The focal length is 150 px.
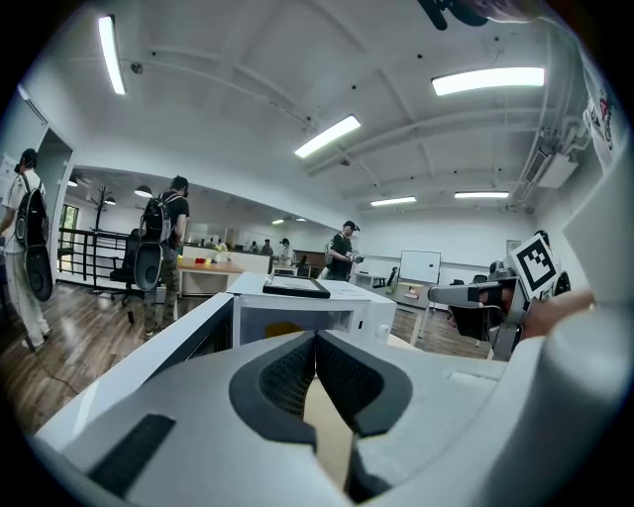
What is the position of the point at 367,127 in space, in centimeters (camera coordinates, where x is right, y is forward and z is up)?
(97.2, 225.7, 244.4)

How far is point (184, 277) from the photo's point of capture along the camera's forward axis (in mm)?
2287

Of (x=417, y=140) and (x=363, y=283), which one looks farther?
(x=363, y=283)

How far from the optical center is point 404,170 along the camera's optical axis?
3.069 meters

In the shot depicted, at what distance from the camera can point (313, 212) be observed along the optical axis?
13.724 feet

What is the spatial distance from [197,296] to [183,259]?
3.124 feet

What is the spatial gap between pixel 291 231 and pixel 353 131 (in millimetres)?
3958

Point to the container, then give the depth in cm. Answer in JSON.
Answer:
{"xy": [281, 328], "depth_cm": 48.8}

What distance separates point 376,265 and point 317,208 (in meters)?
2.916

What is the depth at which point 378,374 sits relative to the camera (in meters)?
0.061

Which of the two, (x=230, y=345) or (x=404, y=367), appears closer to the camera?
(x=404, y=367)

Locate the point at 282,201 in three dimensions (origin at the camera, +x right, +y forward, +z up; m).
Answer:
(-0.814, 3.520, 1.326)

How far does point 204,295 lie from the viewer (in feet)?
8.401

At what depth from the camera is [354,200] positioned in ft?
15.890

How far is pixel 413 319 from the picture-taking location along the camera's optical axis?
2.944m

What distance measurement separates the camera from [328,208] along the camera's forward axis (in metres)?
4.565

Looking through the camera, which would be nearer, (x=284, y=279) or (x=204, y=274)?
(x=284, y=279)

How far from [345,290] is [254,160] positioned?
366.7cm
